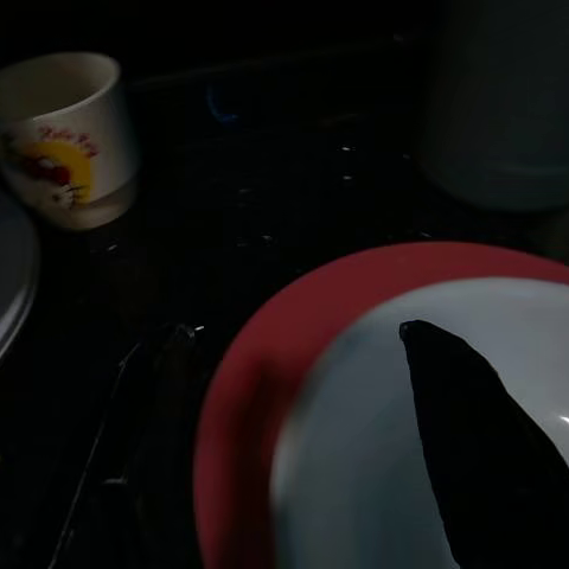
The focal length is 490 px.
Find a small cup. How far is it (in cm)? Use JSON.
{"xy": [59, 136], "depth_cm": 25.2}
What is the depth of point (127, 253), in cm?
28.8
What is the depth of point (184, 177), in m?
0.336
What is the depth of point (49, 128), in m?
0.248
